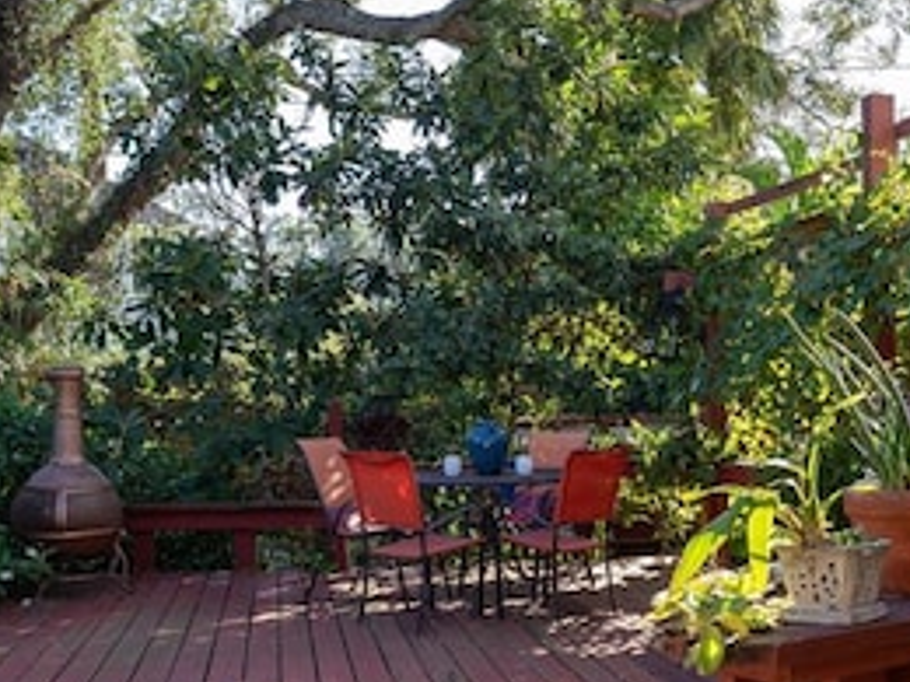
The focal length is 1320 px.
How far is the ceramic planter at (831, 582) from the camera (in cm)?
205.1
